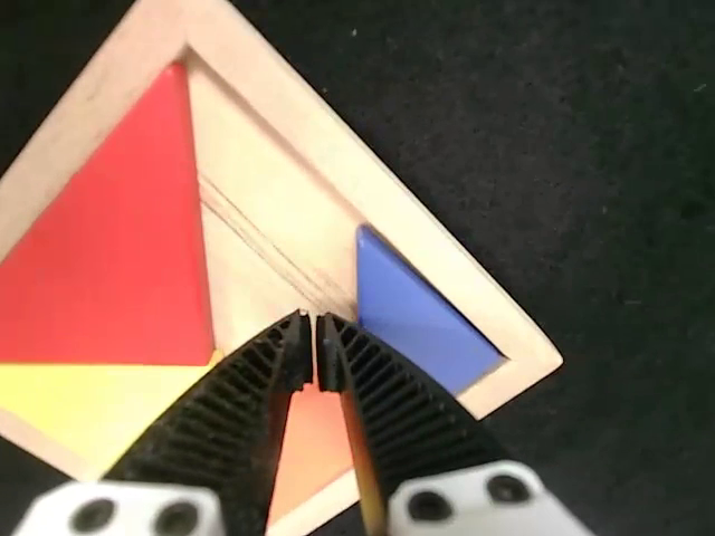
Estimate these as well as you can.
Given 0.079 m, is the red triangle nearer the camera than that? Yes or no? (Use "null" if it's out of view.) no
Give me the depth of pixel (216,327). (Unit: metres) Number only. 0.138
What is the depth value of the yellow triangle (metres)? Number only. (Use "null" if it's out of view.) 0.145
Can you tell how far pixel (573,238) is from the camera (metres)? Number only. 0.126
